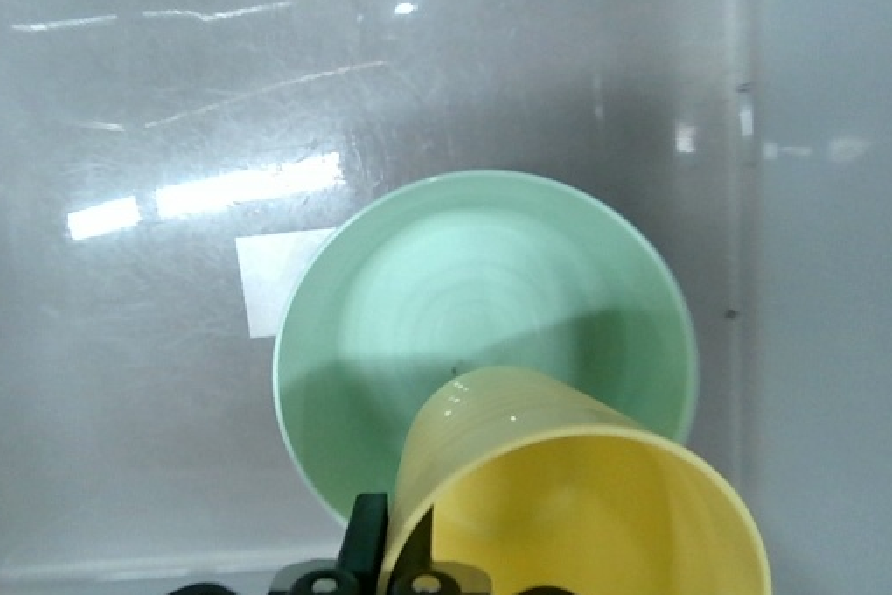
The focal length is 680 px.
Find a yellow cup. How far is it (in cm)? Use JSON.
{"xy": [543, 485], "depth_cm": 23.0}
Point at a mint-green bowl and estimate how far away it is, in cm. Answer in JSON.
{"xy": [469, 270], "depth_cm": 23.8}
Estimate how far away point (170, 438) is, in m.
0.254
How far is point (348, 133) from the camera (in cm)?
23.0
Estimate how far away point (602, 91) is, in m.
0.226
